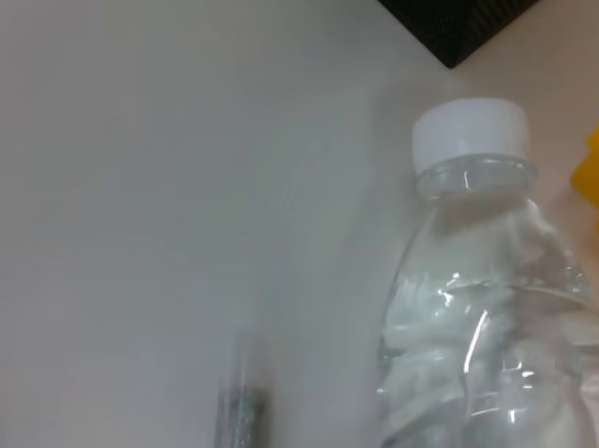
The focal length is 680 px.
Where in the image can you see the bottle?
(489, 344)

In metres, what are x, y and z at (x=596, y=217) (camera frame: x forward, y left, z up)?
(0.209, -0.092, 0.002)

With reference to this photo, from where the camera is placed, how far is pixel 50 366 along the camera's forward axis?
0.205 m

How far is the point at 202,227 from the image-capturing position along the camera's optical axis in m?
0.216

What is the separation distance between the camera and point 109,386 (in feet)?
0.662

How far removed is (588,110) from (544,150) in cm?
2.1

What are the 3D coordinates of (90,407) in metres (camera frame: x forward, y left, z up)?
(0.200, 0.060, -0.053)

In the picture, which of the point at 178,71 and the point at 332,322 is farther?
the point at 178,71

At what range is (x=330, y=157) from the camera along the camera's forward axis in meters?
0.221

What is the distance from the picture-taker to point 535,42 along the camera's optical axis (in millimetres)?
230

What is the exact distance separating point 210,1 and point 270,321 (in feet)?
0.374

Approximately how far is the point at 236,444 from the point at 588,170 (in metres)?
0.118

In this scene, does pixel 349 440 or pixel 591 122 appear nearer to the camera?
pixel 349 440

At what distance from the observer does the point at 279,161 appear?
8.71 inches

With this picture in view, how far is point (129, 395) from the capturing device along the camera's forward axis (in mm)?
201

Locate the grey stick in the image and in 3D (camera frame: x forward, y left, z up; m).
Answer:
(237, 446), at (0.190, 0.017, -0.062)

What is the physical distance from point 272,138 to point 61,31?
3.27 inches

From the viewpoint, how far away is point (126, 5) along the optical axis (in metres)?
0.242
